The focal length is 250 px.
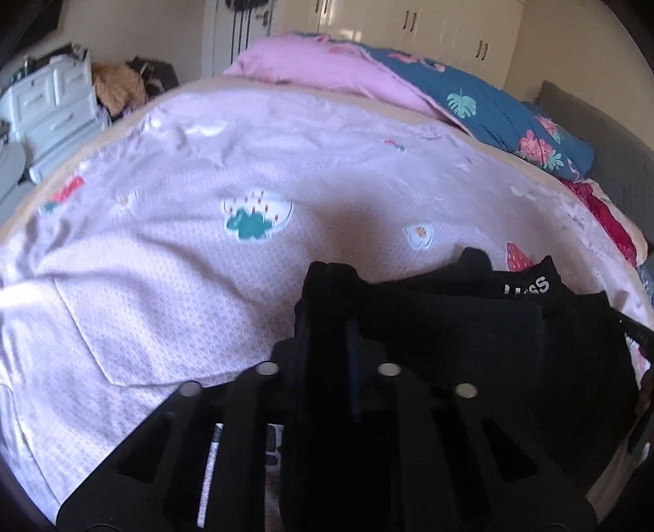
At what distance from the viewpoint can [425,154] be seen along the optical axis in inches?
15.29

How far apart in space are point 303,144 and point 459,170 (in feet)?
0.907

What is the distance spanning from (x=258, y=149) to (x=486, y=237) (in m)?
0.305

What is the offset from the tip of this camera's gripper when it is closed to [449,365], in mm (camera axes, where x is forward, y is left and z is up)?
(2, -76, -30)

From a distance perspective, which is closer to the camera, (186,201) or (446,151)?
(186,201)

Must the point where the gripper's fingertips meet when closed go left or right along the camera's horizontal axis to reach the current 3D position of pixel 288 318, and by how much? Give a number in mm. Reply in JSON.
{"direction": "left", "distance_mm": 23}

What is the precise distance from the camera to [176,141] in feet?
0.956

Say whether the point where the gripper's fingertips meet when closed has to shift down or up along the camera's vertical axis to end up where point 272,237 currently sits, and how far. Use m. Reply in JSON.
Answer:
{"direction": "up", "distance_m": 0.053}

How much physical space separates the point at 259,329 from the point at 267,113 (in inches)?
14.56

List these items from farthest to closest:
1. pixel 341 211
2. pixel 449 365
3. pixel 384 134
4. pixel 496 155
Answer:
pixel 496 155 > pixel 384 134 > pixel 341 211 > pixel 449 365

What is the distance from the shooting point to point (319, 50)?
2.421ft

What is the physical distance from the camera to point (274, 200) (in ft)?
0.708

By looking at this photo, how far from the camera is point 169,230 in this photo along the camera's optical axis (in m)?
0.169

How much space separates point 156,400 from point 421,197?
1.055ft

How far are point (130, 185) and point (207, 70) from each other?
3268 millimetres

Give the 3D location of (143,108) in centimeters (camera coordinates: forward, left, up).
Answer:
(48.9, 54.0, 44.7)

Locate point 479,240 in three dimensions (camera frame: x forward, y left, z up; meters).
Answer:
(0.252, -0.176, 0.024)

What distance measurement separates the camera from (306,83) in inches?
31.19

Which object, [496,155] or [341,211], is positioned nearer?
[341,211]

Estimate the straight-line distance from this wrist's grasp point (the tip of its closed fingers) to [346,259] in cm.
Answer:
7.7

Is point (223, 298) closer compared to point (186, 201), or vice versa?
point (223, 298)

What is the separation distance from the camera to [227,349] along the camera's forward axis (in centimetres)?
13.1

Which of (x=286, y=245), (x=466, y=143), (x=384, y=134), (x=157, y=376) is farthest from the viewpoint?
(x=466, y=143)

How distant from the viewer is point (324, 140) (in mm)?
337

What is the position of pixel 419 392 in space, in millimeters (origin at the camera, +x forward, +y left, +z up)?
(65, -28, -40)

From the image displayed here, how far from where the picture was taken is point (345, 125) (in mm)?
394

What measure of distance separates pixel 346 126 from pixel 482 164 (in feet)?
0.954
